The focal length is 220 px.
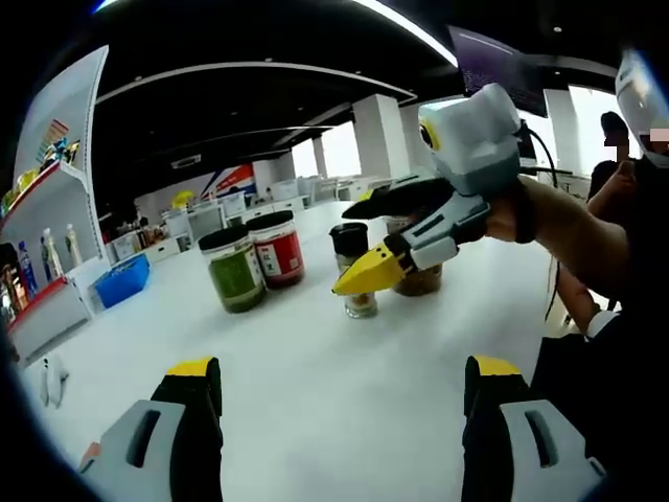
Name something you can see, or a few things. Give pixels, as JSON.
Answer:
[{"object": "brown-filled glass jar", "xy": [420, 278]}]

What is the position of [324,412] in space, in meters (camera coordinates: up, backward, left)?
(-0.128, -0.146, 0.014)

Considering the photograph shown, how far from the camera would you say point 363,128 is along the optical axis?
4.124 m

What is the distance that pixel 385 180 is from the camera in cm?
391.2

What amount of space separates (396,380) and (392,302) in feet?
0.408

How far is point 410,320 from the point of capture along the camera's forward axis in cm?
23.9

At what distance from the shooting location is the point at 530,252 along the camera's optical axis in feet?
1.032

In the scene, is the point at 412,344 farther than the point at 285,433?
Yes

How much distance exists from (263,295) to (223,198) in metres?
2.195

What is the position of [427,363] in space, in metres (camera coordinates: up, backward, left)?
(-0.100, -0.176, -0.078)

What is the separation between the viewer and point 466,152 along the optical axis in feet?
0.397

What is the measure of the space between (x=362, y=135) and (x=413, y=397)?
4.890 metres

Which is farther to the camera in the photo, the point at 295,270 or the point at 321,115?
the point at 321,115

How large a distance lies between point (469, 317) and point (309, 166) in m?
6.403

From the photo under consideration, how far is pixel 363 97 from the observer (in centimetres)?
392.4

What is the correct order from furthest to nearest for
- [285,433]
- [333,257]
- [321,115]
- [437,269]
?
[321,115], [333,257], [437,269], [285,433]

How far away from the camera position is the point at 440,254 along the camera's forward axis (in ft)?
0.447

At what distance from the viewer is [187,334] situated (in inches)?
10.48
